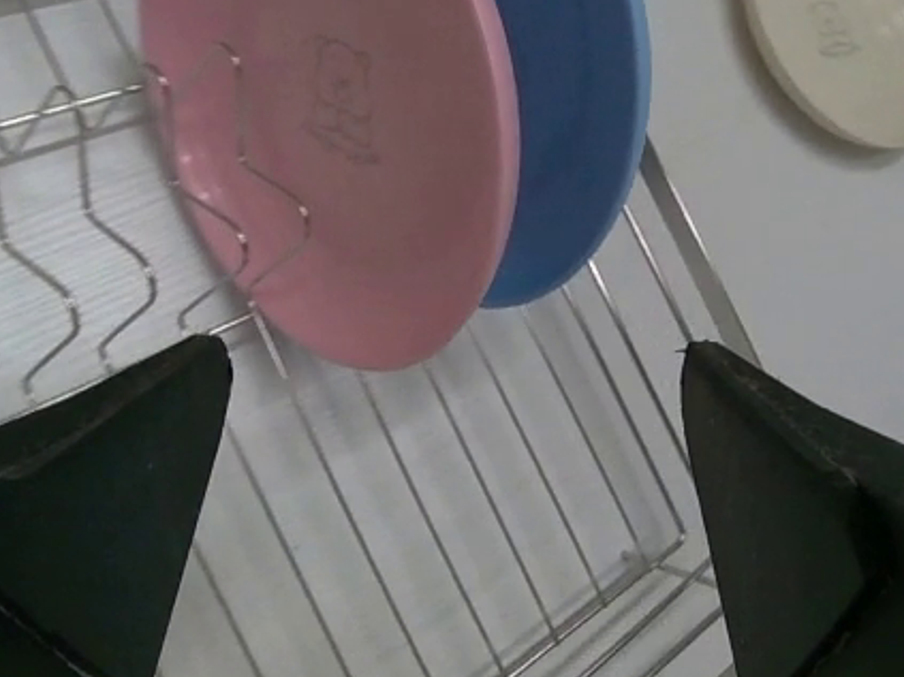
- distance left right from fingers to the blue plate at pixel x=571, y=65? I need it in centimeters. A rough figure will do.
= 4 right
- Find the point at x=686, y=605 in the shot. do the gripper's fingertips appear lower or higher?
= higher
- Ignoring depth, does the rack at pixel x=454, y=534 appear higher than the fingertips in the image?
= no
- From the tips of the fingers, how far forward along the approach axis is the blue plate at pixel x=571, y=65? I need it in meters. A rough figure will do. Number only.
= 0.15
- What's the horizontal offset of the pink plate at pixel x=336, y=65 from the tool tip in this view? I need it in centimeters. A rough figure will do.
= 5 left
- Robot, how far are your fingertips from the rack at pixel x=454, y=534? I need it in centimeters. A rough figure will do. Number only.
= 27
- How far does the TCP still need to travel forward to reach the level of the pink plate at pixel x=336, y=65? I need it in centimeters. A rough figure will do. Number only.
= 16
